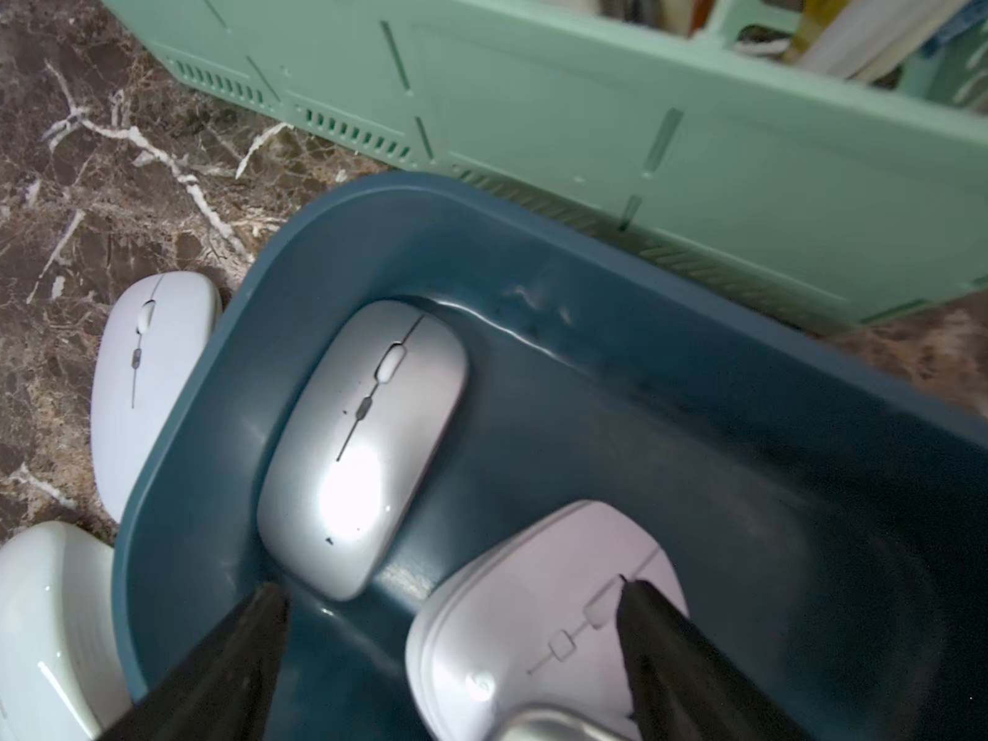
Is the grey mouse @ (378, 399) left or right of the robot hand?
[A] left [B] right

[A]

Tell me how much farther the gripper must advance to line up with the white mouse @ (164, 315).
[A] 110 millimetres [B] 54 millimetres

[A]

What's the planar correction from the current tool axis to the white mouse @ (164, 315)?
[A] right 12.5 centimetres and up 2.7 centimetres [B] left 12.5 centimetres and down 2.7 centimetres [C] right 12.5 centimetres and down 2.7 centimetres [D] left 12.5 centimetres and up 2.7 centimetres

[D]

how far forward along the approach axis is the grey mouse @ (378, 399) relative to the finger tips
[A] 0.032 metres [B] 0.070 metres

[B]

